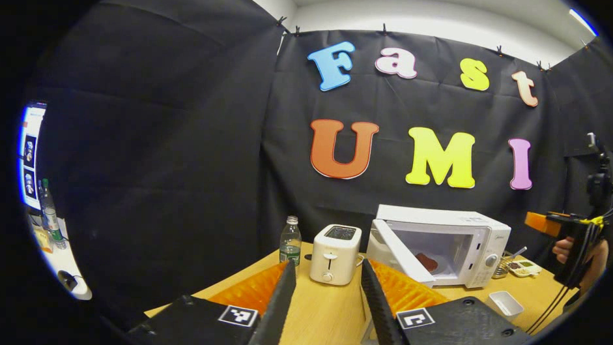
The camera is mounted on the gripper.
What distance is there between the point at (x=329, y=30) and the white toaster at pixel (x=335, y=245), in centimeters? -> 128.3
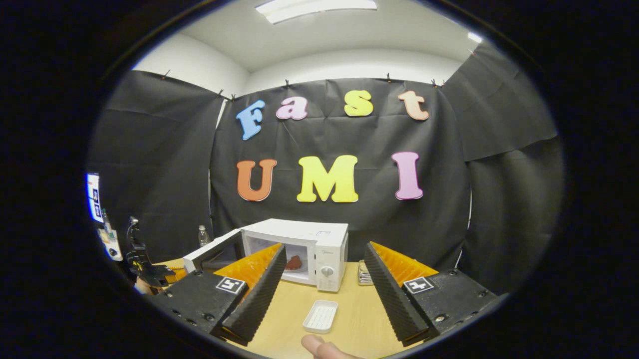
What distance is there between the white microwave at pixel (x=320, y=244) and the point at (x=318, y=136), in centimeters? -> 74.1
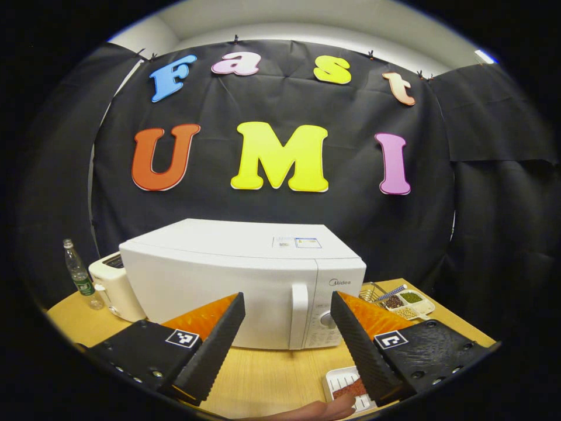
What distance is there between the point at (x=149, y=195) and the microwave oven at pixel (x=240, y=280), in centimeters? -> 58.0
